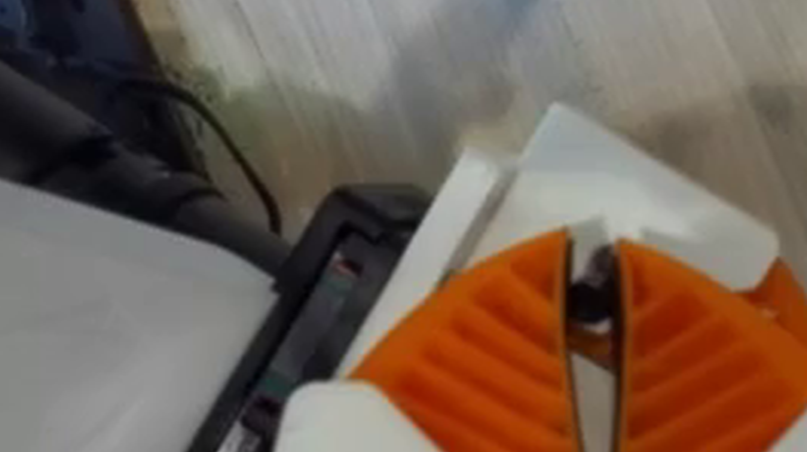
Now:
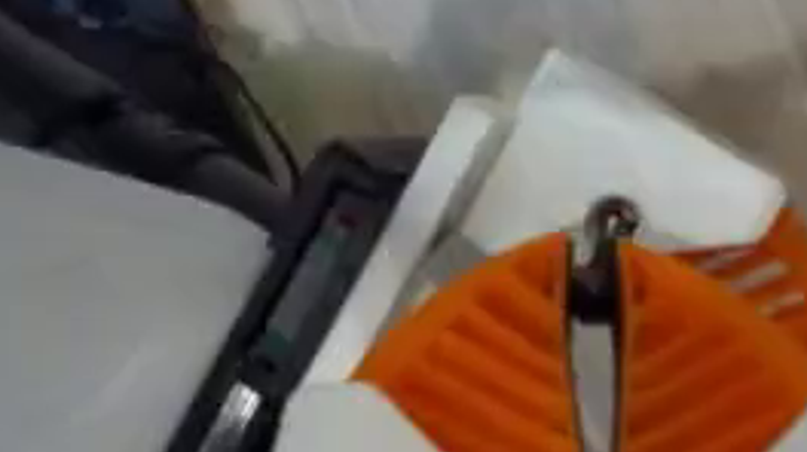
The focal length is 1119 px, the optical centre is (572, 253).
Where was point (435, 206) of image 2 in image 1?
[442, 253]
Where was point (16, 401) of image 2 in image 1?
[20, 449]
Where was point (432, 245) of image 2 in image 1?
[436, 295]
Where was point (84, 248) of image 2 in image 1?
[93, 295]
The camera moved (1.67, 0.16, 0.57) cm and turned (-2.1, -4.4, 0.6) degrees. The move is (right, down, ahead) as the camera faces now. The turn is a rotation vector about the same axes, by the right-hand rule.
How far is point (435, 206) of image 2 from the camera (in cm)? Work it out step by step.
Match in image 1: (442, 253)
Lens distortion: small
Without the rotation = (442, 253) rotated by (2.1, 4.4, -0.6) degrees = (528, 213)
Parallax in x = 528 - 435 = 93 px
Pixels from centre = 528 - 572 = -44 px
Depth = (focal length × move right - pixels from centre × move ahead) / parallax = (1119 × 1.67 - (-44) × 0.57) / 93 = (1868.73 - (-25.08)) / 93 = 1893.81 / 93 = 20.4 cm
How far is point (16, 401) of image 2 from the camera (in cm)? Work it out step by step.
Match in image 1: (20, 449)
Lens distortion: small
Without the rotation = (20, 449) rotated by (2.1, 4.4, -0.6) degrees = (128, 406)
Parallax in x = 128 - 16 = 112 px
Pixels from centre = 128 - 572 = -444 px
Depth = (focal length × move right - pixels from centre × move ahead) / parallax = (1119 × 1.67 - (-444) × 0.57) / 112 = (1868.73 - (-253.08)) / 112 = 2121.81 / 112 = 18.9 cm
